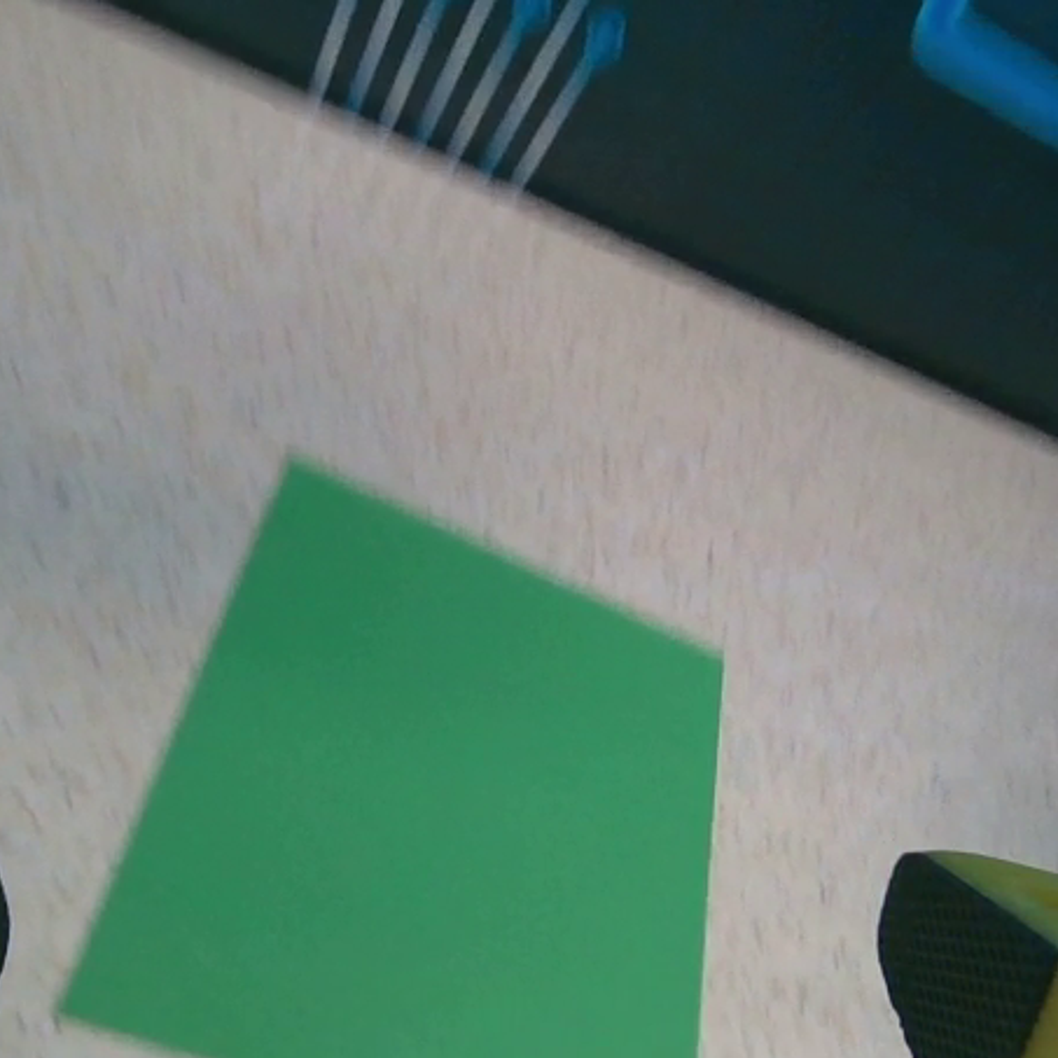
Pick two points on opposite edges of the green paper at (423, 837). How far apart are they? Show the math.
True size: about 19.5 cm
Opposite edges: (175, 736), (702, 952)
Apparent size = sqrt((702 - 175)^2 + (952 - 736)^2) = 570 px
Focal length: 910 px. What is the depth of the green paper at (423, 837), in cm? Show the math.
Distance = focal length * true size / apparent size = 910 * 19.5 / 570 = 31.1 cm
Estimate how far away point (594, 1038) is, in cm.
28.7
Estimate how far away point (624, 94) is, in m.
0.43
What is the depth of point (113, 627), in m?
0.29
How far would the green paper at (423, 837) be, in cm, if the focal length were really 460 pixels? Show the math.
Distance = focal length * true size / apparent size = 460 * 19.5 / 570 = 15.7 cm
